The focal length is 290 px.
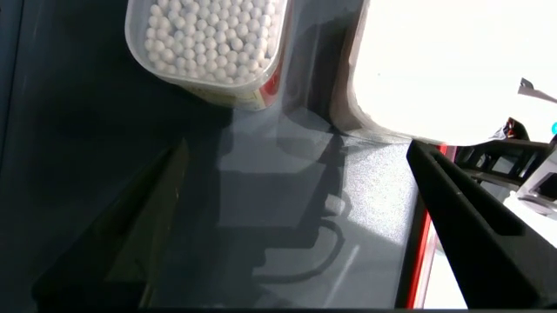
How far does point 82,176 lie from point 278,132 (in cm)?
13.9

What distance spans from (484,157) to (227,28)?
42.19 inches

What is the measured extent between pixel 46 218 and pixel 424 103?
0.241 meters

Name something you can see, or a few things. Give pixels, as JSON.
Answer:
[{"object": "white-lidded jar", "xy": [452, 61]}]

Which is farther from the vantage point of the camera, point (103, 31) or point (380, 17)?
point (103, 31)

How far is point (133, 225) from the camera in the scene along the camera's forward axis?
0.260 ft

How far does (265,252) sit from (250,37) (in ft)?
0.449

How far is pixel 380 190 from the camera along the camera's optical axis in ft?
0.649

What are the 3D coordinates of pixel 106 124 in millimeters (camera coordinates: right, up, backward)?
(-116, 26, -193)

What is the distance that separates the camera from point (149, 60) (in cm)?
11.2

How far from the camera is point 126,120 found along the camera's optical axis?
0.632ft

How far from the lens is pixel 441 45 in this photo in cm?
10.7

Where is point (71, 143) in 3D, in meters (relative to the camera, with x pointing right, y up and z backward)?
(-0.141, 0.014, -0.194)

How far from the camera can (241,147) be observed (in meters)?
0.187

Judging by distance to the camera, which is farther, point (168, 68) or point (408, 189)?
point (408, 189)

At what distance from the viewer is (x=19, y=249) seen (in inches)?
7.69

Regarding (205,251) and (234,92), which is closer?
(234,92)

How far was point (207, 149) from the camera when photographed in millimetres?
187
